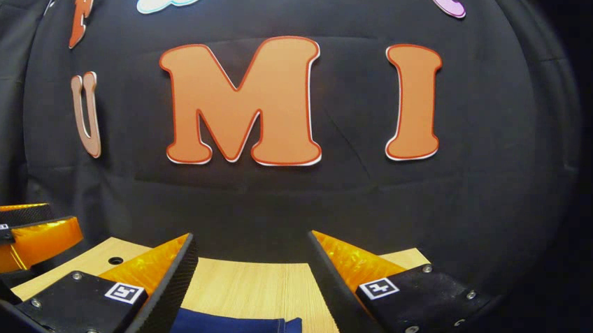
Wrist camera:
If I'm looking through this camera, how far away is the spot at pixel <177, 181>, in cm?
50.8

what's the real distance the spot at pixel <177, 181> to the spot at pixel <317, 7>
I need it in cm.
59.1

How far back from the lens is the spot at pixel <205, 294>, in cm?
47.3

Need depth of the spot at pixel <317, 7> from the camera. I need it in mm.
381

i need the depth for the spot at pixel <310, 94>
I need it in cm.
44.5

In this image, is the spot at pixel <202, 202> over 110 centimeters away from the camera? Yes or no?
No.

